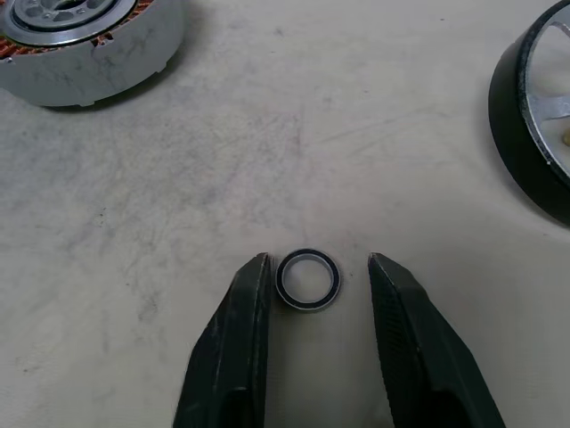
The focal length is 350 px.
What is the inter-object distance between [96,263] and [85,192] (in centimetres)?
2.9

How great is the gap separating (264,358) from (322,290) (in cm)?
3.3

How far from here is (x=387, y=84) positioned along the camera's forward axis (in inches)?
5.57

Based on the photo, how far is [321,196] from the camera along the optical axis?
0.12 m

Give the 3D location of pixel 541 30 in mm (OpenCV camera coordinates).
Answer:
(83, -58, 111)

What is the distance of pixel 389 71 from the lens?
145 mm

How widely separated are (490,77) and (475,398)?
0.419 ft

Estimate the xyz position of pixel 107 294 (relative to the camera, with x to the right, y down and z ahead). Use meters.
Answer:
(-0.053, 0.025, 0.108)

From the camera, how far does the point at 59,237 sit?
11.7 cm

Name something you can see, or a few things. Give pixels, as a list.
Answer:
- small black ring (307,280)

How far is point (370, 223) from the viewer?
115mm

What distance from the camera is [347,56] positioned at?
0.492 feet

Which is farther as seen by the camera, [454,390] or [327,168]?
[327,168]

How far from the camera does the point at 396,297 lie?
0.259 feet

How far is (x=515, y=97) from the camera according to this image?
0.348ft

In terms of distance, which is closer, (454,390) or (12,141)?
(454,390)

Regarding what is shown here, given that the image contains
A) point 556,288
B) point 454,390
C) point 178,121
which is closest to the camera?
point 454,390

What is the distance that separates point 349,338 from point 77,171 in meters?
0.11
